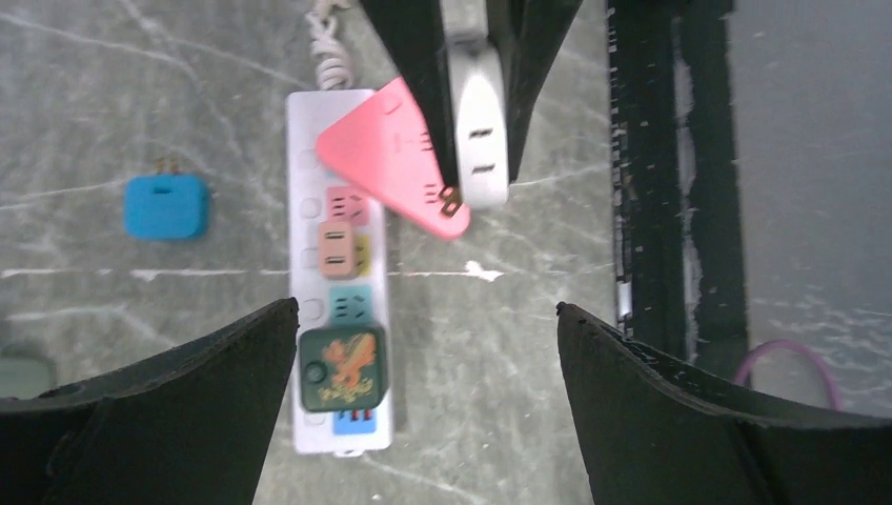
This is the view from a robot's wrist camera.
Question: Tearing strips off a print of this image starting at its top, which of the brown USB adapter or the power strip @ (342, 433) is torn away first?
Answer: the brown USB adapter

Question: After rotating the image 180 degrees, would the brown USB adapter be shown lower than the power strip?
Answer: yes

